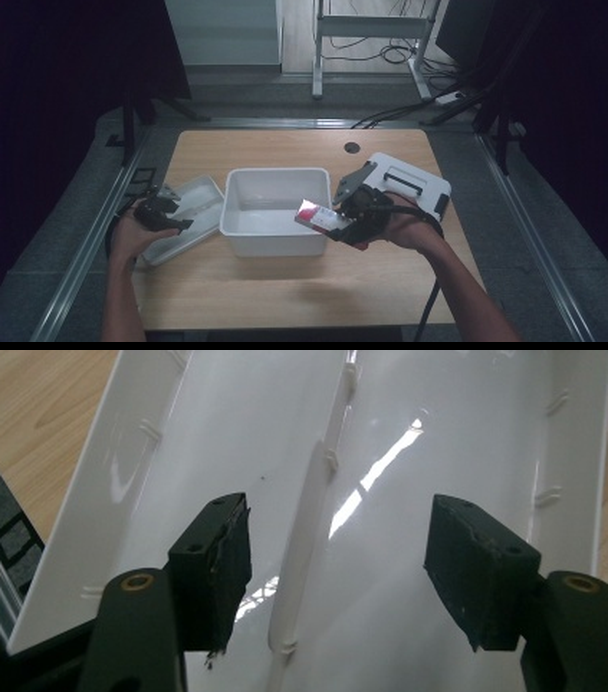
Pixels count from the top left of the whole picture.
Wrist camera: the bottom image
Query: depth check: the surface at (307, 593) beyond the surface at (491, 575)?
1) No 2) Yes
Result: 2) Yes
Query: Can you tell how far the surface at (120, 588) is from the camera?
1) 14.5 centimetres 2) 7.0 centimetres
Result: 2) 7.0 centimetres
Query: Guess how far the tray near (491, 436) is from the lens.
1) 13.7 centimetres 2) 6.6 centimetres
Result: 1) 13.7 centimetres
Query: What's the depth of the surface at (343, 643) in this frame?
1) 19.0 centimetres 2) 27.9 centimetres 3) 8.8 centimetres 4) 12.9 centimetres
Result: 4) 12.9 centimetres
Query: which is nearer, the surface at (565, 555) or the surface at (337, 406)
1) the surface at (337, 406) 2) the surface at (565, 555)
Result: 2) the surface at (565, 555)
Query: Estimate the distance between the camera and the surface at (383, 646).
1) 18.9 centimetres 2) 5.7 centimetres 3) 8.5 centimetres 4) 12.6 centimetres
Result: 4) 12.6 centimetres
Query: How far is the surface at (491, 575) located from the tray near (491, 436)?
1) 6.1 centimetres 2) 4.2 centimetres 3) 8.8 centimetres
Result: 3) 8.8 centimetres
